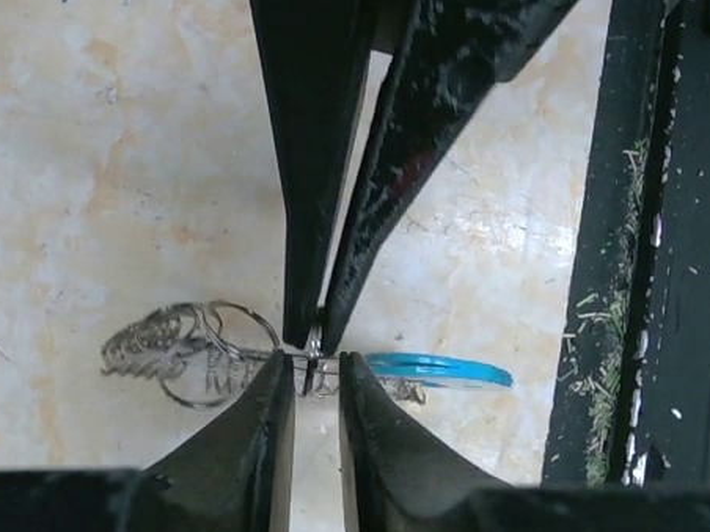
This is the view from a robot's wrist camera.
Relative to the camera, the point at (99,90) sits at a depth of 32.6 cm.
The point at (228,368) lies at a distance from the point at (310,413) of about 4.7 cm.
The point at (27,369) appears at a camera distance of 29.4 cm.
